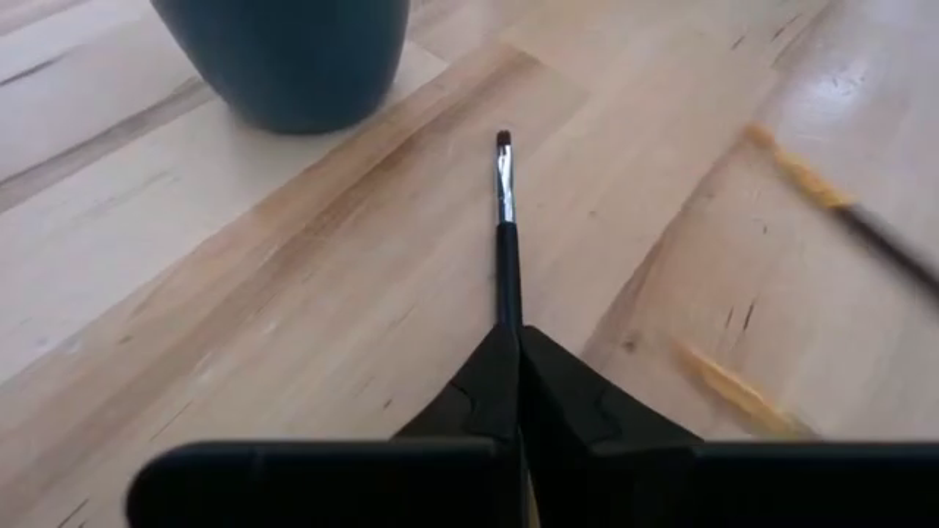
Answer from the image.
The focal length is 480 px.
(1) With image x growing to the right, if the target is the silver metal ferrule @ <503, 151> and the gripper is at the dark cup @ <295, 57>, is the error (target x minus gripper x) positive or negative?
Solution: Positive
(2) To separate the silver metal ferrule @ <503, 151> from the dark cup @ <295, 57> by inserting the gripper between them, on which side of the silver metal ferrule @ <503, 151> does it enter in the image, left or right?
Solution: Left
